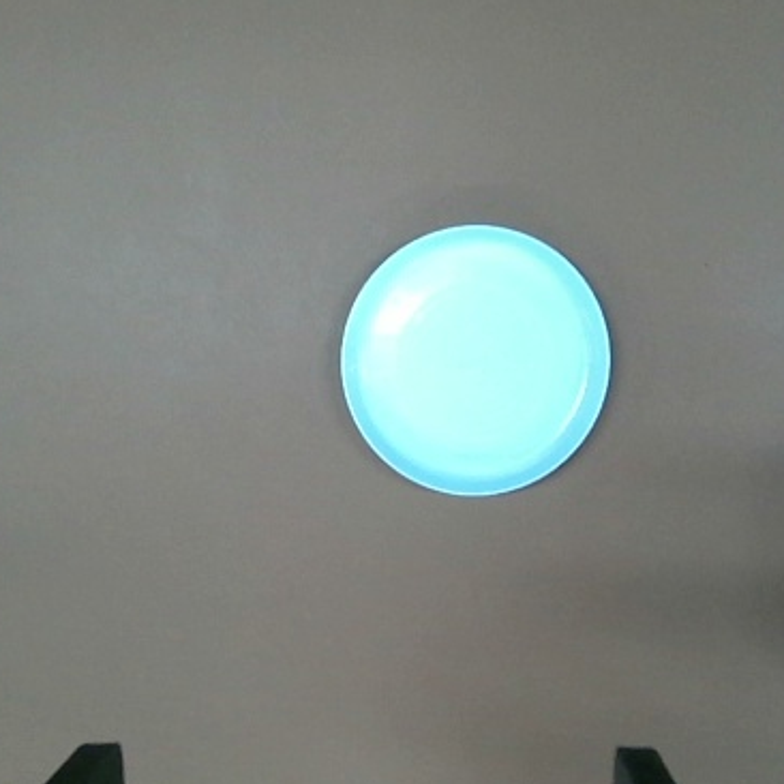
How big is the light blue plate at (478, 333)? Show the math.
Actual size: about 18.7 cm
Edge pixels: (475, 225), (475, 495)
Size in pixels = 495 - 225 = 270 px
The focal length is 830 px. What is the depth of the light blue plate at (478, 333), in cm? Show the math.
Distance from the camera = focal length * actual size / size in pixels = 830 * 18.7 / 270 = 57.5 cm
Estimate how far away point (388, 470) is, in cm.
60.7
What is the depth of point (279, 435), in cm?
61.1
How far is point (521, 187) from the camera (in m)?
0.572
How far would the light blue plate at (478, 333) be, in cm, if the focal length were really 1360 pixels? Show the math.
Distance from the camera = focal length * actual size / size in pixels = 1360 * 18.7 / 270 = 94.2 cm
